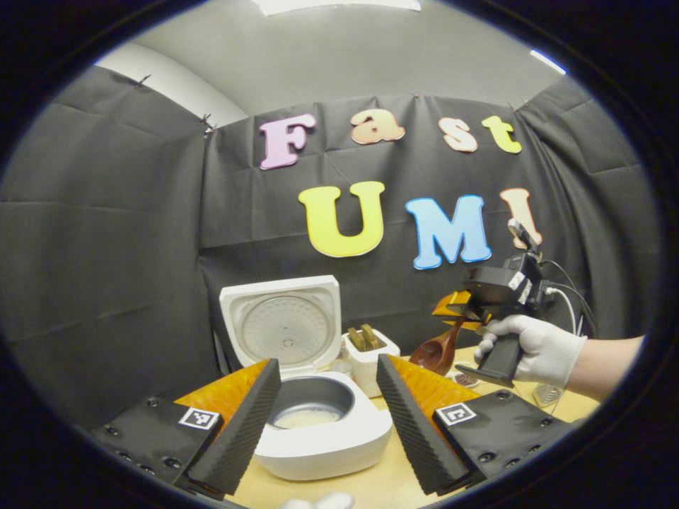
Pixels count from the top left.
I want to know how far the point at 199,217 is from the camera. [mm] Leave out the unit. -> 933
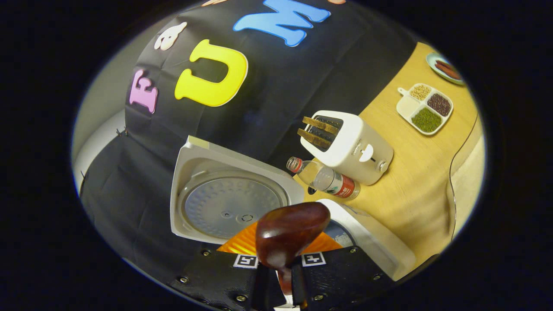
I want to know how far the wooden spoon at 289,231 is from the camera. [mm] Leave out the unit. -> 55
